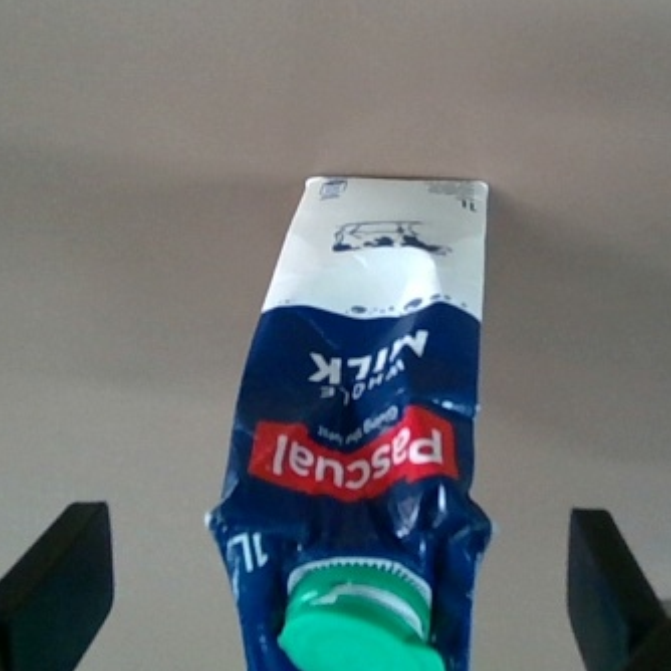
The distance from the fingertips to the green cap is 21 millimeters.
